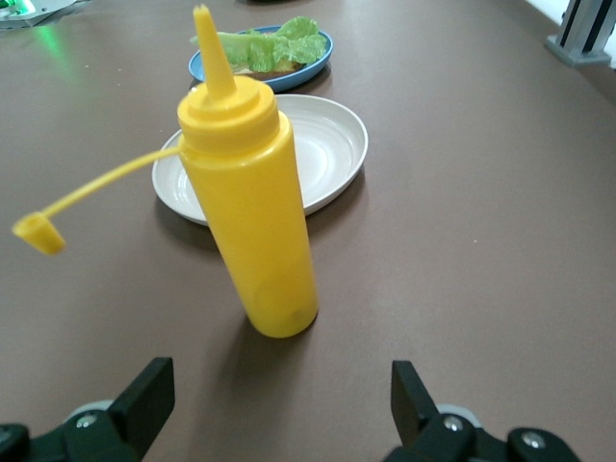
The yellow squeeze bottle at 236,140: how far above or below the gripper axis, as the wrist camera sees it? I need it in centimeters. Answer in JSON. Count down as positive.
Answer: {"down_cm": -9.6}
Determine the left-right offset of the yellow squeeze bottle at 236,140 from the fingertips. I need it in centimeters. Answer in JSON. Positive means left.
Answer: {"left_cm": 1.6}
